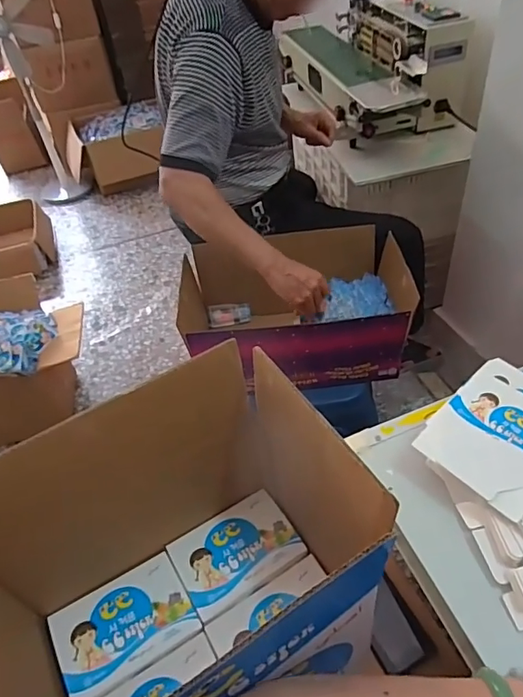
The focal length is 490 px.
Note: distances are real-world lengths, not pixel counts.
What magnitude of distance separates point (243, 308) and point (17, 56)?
201.2 centimetres

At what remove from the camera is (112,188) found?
2.69 meters

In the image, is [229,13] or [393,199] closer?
[229,13]

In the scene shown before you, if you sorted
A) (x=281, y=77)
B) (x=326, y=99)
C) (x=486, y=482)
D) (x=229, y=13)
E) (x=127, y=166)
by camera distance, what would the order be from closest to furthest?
(x=486, y=482) → (x=229, y=13) → (x=326, y=99) → (x=281, y=77) → (x=127, y=166)

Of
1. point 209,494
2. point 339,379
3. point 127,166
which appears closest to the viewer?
point 209,494

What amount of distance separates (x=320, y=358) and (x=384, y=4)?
44.81 inches

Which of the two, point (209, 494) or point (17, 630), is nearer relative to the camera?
point (17, 630)

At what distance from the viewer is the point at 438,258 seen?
155.9cm

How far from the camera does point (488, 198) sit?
1.23 metres

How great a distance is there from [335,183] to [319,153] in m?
0.14

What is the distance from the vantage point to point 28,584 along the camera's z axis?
0.51m

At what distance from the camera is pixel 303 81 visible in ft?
5.35

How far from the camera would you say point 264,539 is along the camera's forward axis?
0.58 metres

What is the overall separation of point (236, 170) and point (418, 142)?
1.901 ft

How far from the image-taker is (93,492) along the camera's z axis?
0.51 meters

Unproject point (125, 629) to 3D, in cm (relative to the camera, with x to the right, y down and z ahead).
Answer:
(-14.6, 30.4, 53.0)

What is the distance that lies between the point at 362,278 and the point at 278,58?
111.0 cm

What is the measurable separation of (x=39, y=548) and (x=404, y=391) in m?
1.20

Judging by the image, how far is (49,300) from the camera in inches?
81.98

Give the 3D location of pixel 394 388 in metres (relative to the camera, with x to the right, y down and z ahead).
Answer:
(0.404, 0.121, 1.472)

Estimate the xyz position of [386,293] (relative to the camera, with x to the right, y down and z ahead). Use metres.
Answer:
(0.279, -0.122, 1.085)

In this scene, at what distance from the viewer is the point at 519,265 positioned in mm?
1204
